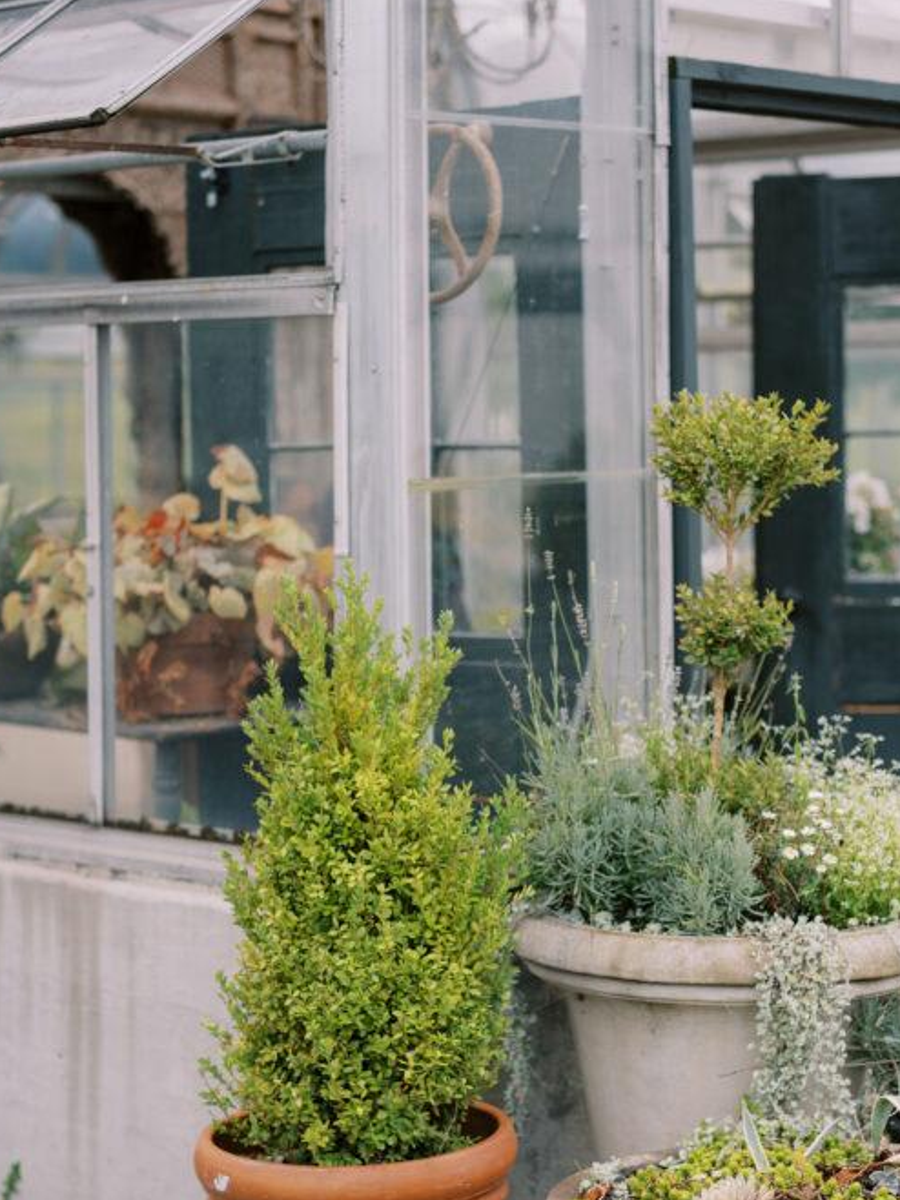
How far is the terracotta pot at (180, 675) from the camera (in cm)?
537.9
